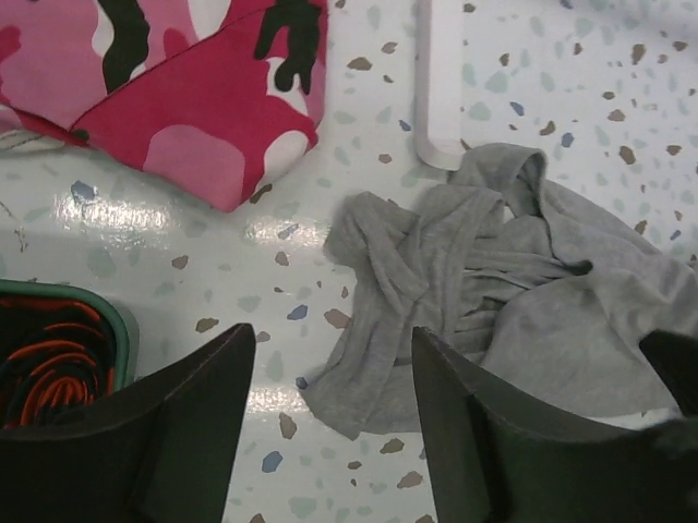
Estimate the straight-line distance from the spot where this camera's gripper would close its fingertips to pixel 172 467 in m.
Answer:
0.075

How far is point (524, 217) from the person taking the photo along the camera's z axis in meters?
0.346

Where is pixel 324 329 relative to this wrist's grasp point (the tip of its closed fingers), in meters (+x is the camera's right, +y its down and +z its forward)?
(-0.014, 0.022, 0.157)

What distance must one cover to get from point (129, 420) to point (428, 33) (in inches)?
13.17

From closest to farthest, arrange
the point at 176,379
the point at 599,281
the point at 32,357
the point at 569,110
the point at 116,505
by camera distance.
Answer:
1. the point at 116,505
2. the point at 176,379
3. the point at 32,357
4. the point at 599,281
5. the point at 569,110

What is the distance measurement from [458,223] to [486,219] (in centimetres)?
2.7

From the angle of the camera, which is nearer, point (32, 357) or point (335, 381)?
point (32, 357)

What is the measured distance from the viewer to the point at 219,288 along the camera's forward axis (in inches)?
11.21

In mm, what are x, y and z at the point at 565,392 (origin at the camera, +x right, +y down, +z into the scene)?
(181, 110, 364)

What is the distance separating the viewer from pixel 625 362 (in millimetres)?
380

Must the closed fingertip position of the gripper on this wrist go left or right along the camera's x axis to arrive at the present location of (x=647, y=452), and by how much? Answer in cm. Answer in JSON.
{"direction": "right", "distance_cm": 3.3}

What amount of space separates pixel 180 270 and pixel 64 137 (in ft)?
0.326

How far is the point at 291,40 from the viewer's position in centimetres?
25.9

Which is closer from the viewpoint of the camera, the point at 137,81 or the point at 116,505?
the point at 116,505

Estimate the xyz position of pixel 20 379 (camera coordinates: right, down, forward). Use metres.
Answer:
(-0.167, 0.057, 0.209)

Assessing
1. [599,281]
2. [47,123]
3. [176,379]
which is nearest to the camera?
[176,379]

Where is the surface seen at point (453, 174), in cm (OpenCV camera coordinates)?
(7.7, -7.1, 33.5)

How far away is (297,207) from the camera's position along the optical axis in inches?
11.91

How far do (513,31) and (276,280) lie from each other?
294mm

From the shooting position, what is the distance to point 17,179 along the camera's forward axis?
25.2 centimetres

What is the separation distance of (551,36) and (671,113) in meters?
0.154

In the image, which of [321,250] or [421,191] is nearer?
[321,250]

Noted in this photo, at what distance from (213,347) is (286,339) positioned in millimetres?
184

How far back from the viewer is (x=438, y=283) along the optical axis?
315 mm

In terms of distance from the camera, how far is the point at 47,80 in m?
0.232

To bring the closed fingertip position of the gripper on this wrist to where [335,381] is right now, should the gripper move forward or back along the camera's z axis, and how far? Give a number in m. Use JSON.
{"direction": "forward", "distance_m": 0.146}

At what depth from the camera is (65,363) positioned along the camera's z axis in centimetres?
21.9
